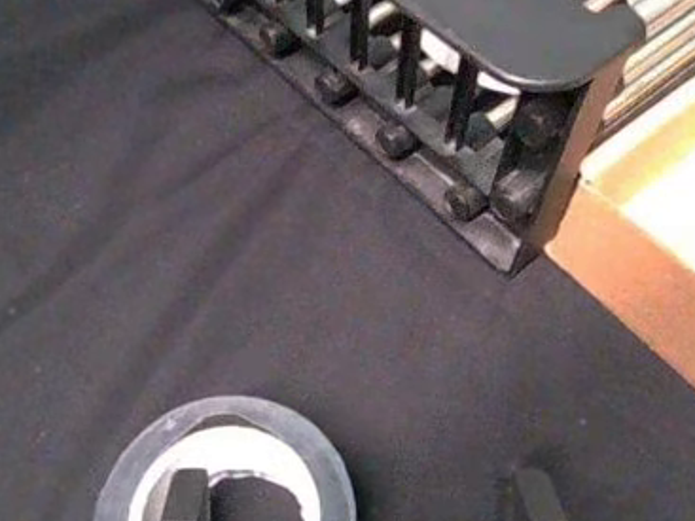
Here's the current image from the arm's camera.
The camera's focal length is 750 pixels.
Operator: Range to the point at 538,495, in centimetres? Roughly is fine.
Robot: From the viewpoint of this photo, the point at 538,495 is 17 centimetres away.
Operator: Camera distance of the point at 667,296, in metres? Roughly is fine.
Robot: The depth of the point at 667,296 is 0.20 metres.
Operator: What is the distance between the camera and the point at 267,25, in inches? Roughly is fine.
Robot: Seen from the camera, the point at 267,25 lies at a depth of 11 inches.
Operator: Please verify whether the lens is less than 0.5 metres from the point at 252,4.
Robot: Yes
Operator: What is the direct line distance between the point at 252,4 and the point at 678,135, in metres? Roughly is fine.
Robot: The point at 252,4 and the point at 678,135 are 0.16 metres apart.
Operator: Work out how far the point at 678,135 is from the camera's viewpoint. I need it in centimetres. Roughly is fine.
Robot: The point at 678,135 has a depth from the camera of 23 centimetres.
